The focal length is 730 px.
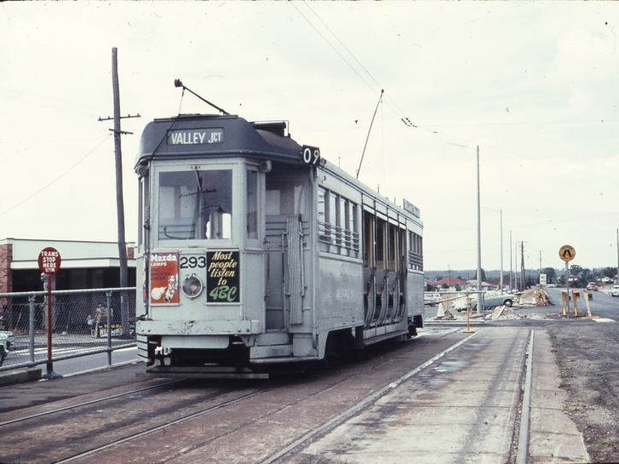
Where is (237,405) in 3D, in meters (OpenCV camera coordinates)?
(-0.88, 2.14, 9.01)

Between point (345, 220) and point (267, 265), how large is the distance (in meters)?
2.47

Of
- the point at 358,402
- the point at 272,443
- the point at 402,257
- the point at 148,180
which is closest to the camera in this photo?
the point at 272,443

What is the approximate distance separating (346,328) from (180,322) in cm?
351

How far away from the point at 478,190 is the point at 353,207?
29.1 metres

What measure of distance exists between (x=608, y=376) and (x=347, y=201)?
16.9 ft

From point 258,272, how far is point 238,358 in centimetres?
135

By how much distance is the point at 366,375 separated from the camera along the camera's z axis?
12.2 metres

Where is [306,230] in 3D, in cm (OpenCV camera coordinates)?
(-5, -3, 1102)

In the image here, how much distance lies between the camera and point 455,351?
16.6 metres

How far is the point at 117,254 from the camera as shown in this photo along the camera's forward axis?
39.1 m

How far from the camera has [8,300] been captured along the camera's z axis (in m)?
12.4

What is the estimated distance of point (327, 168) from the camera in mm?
11786

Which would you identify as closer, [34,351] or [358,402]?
[358,402]

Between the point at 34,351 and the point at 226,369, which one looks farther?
the point at 34,351

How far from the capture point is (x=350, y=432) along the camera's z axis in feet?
23.6

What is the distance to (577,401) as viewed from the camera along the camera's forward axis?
914cm

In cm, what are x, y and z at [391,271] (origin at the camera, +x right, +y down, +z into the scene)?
(185, 89, 1654)

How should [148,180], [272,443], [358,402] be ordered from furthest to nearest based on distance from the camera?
[148,180] → [358,402] → [272,443]

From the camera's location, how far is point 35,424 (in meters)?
7.92

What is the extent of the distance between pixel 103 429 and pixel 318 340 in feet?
13.2

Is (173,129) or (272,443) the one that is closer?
(272,443)
